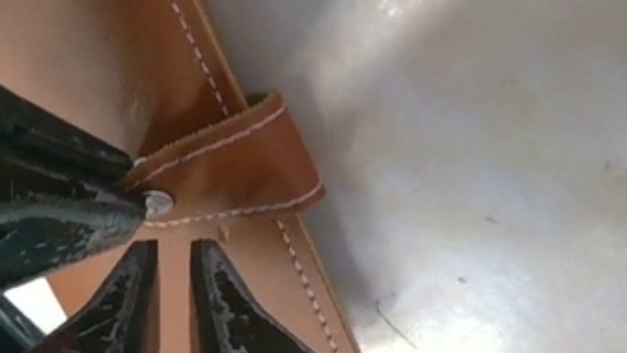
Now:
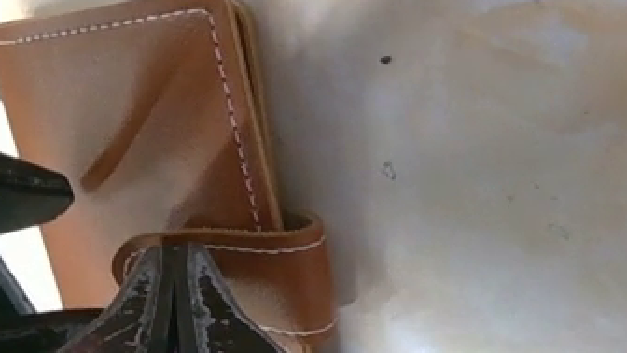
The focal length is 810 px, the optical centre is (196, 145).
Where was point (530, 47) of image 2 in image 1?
out of view
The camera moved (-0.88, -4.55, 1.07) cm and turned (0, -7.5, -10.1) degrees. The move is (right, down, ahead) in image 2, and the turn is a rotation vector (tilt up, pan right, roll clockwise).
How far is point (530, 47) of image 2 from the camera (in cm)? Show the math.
Match in image 1: out of view, so can't triangulate
Estimated depth ~ 11.2 cm
